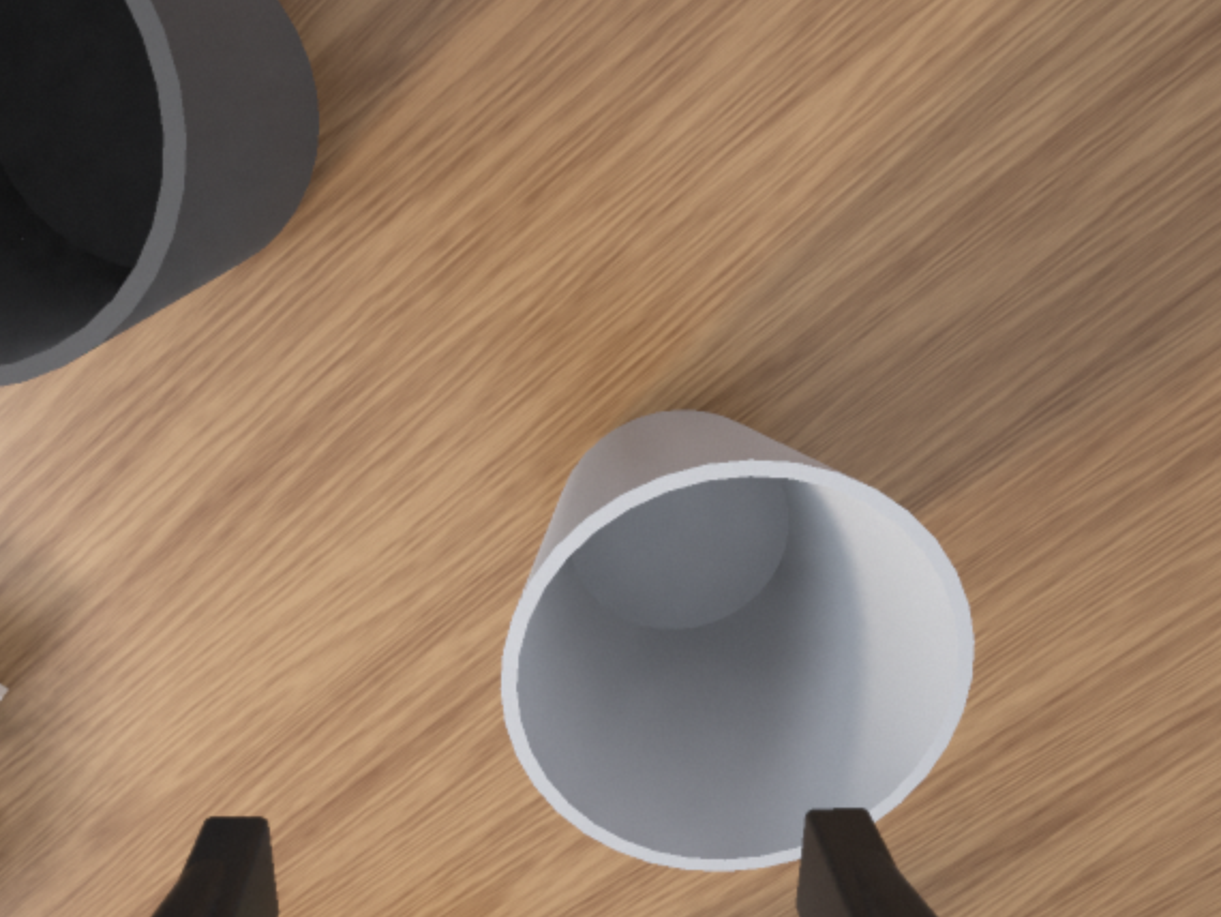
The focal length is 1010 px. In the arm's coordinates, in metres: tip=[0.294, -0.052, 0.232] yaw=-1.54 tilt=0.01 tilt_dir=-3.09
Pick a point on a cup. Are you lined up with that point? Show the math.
Cup: at (729, 645)
Where the gripper would land: (524, 414)
Offset right in the picture: about 0.053 m
Offset up in the picture: about -0.058 m
Picture right, in the arm's axes = (cos(yaw), sin(yaw)) = (cos(-1.54), sin(-1.54)) = (0.031, -1.000)
Picture up, in the arm's axes = (-sin(yaw), cos(yaw)) = (1.000, 0.031)
Move = offset right * picture right + offset up * picture up = 0.053 * (0.031, -1.000) + (-0.058) * (1.000, 0.031) = (-0.056, -0.055) m
Goal = tip + move = (0.294, -0.052) + (-0.056, -0.055) = (0.238, -0.107) m
Distance to move = sqrt((-0.056)^2 + (-0.055)^2) = 0.078 m
Lined up (within 0.02 m)? 0.078 >= 0.02, so no
